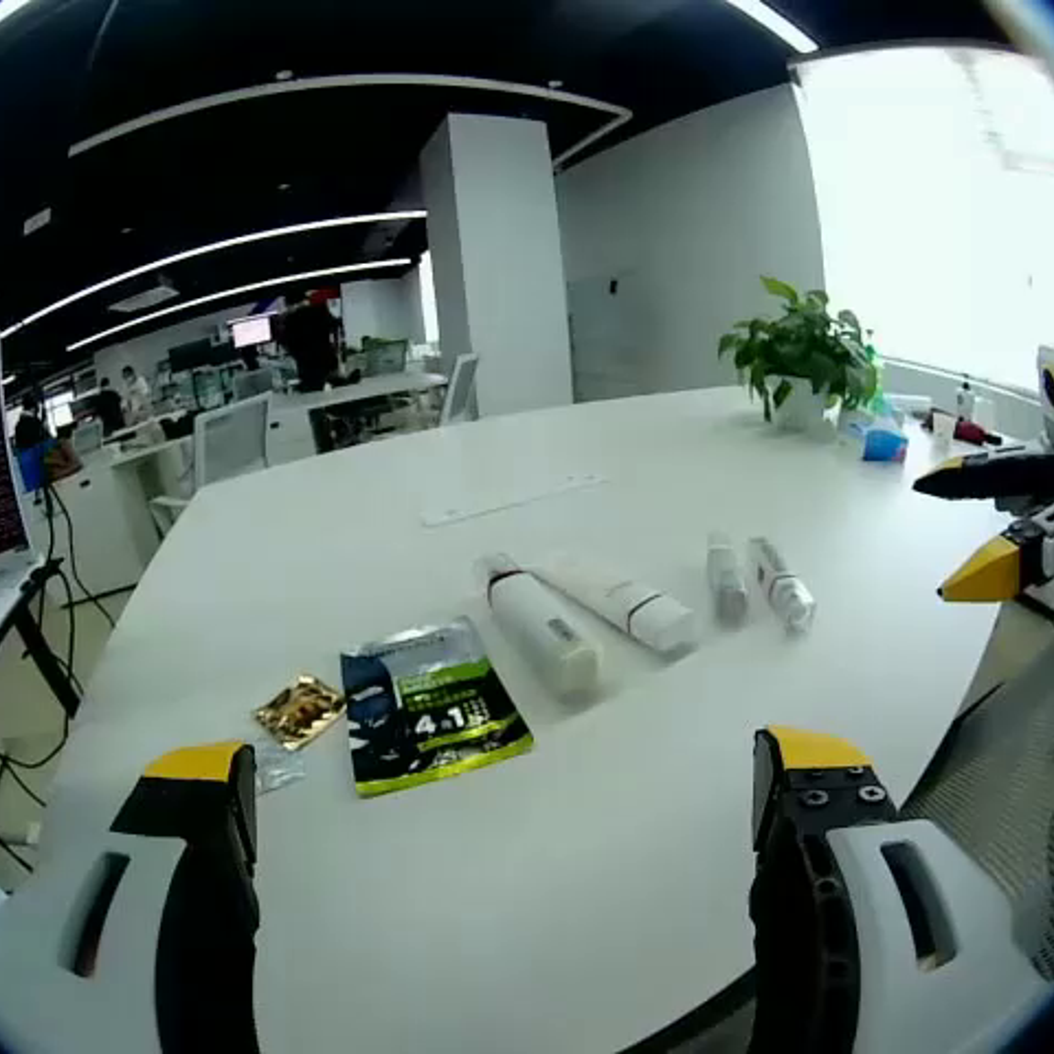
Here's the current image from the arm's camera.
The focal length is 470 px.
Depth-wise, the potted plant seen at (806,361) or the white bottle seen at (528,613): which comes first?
the white bottle
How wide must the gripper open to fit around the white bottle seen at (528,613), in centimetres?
Probably around 4.6 cm.
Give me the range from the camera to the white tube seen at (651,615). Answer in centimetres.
Estimated at 34.3 cm.
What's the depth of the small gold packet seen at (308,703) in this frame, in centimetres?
I'd estimate 31.8 cm.
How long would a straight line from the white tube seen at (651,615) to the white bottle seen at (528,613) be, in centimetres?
Estimated: 9.6 cm.
